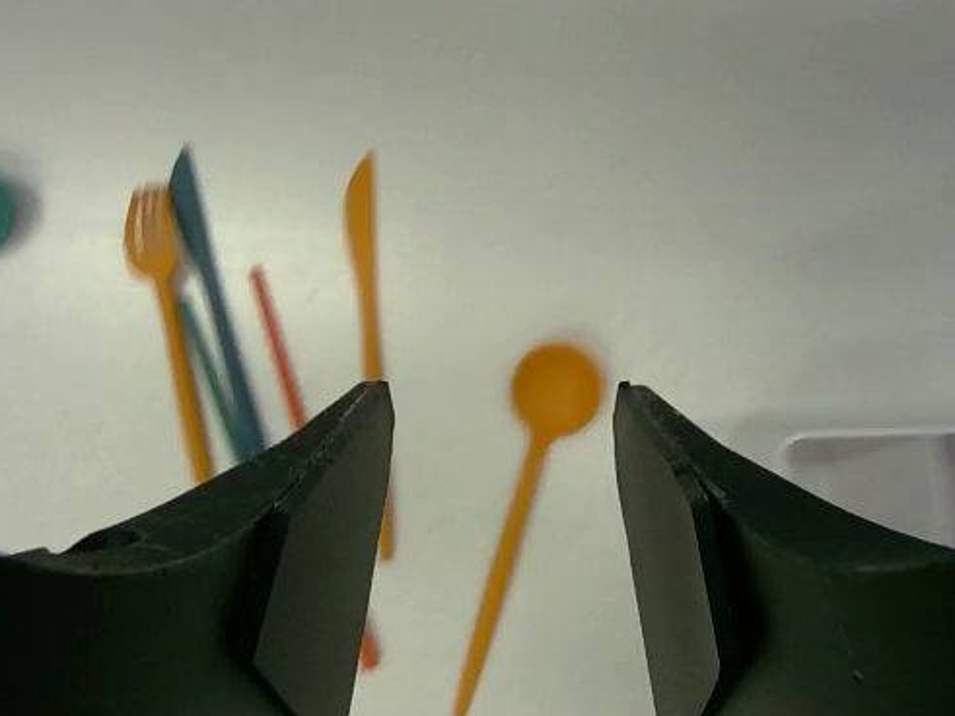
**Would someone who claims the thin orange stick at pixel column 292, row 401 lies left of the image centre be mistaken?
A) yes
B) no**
B

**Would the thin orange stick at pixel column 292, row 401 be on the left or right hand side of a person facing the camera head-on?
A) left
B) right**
B

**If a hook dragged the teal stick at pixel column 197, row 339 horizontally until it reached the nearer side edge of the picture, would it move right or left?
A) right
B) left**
B

